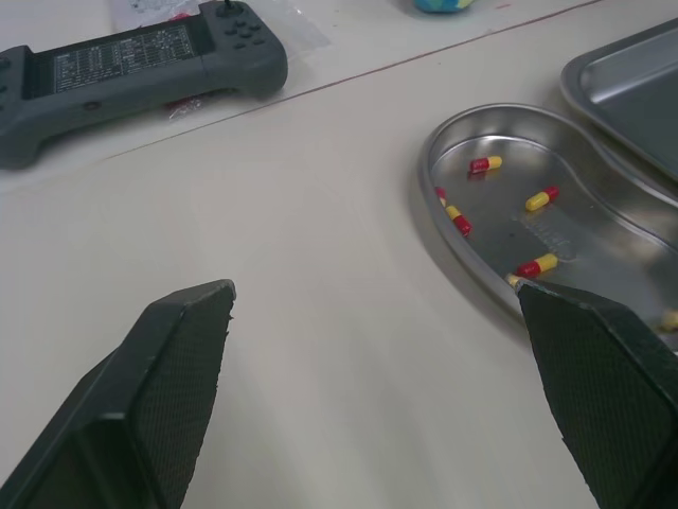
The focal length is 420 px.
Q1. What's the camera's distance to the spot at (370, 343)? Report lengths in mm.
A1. 192 millimeters.

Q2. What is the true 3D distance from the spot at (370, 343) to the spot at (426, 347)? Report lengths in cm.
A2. 2.5 centimeters.

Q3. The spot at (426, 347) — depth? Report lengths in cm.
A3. 19.0 centimeters.

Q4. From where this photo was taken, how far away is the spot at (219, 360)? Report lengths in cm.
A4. 9.2 centimeters.

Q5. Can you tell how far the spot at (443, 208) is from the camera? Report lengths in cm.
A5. 21.6 centimeters.

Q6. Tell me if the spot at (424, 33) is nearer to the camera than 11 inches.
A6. No.

